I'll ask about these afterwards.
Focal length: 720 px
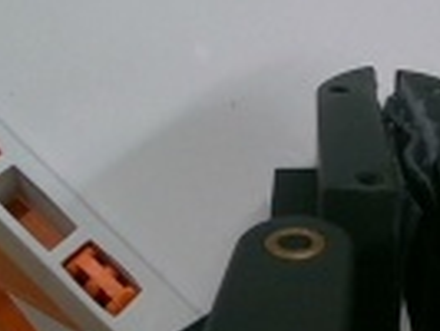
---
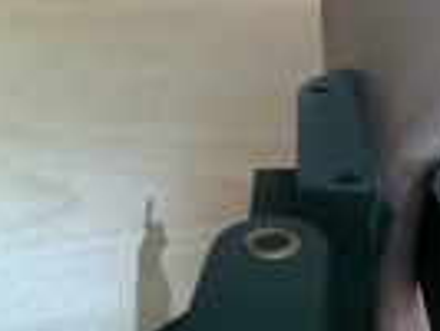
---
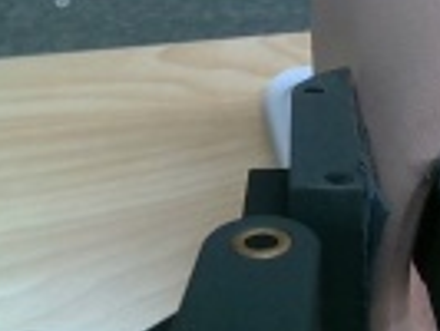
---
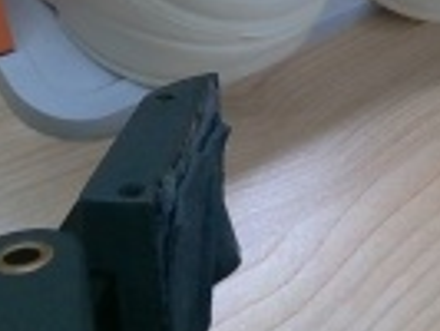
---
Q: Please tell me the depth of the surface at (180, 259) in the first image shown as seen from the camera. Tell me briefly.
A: Maybe 0.100 metres.
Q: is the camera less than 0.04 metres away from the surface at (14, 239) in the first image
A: No.
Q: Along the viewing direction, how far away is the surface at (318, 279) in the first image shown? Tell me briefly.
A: The surface at (318, 279) in the first image shown sits about 0.067 metres away.
